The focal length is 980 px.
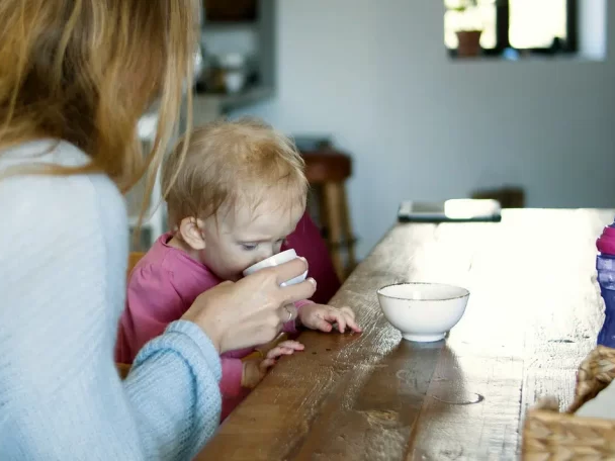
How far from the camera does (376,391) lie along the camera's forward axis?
1.10 metres

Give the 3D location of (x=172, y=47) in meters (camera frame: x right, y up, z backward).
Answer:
(-0.15, 0.20, -1.07)

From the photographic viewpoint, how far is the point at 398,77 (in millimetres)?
5274

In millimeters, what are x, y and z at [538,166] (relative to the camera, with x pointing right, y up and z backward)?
(1230, 342, -5237)

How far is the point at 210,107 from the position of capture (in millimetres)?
4267

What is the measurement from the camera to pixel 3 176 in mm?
920

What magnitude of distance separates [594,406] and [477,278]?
0.89 m

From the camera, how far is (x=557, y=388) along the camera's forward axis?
111 centimetres

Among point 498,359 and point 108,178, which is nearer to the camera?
point 108,178

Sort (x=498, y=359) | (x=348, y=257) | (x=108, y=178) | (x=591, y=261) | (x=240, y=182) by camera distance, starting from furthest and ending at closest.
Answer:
1. (x=348, y=257)
2. (x=591, y=261)
3. (x=240, y=182)
4. (x=498, y=359)
5. (x=108, y=178)

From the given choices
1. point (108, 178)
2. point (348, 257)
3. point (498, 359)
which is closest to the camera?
point (108, 178)

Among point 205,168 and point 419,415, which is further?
point 205,168

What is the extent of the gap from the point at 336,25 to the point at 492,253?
3.48 metres

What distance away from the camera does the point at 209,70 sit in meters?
5.39

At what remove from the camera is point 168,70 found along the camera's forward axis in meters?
1.07

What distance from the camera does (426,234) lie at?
2.27m

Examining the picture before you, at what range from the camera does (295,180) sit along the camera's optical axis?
5.27 ft

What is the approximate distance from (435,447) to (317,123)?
178 inches

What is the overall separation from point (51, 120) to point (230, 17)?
15.1ft

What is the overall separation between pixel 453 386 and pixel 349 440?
212 mm

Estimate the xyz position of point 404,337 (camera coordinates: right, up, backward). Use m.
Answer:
(0.13, -0.15, -1.34)

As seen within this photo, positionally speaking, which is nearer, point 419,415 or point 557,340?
point 419,415

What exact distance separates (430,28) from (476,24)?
35cm
